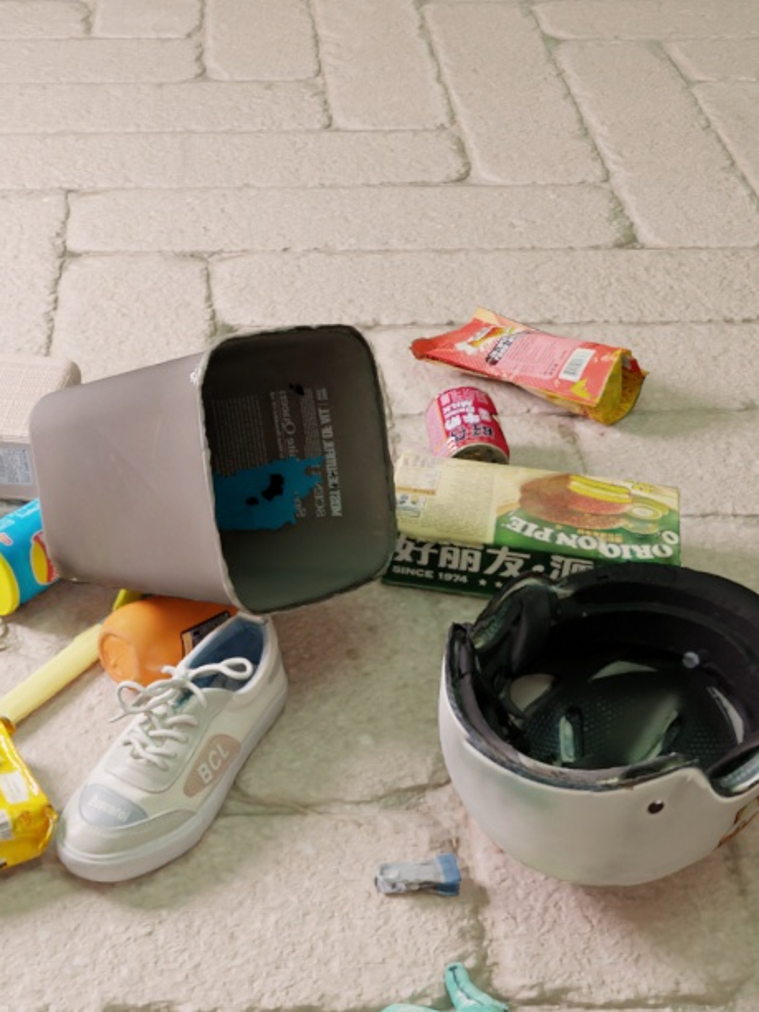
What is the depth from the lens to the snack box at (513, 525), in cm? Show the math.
Edges: (397, 518), (680, 554)
Real span parallel to the image plane ≈ 23.7 cm
Span in the image = √((680 − 397)² + (554 − 518)²) = 285 px
Focal length ≈ 1520 px
Distance = focal length × real span / span in the image = 1520 × 23.7 / 285 = 126.4 cm
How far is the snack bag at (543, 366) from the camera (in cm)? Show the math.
Edges: (414, 340), (629, 412)
Real span parallel to the image plane ≈ 22.2 cm
Span in the image = √((629 − 414)² + (412 − 340)²) = 227 px
Distance = focal length × real span / span in the image = 1520 × 22.2 / 227 = 148.7 cm
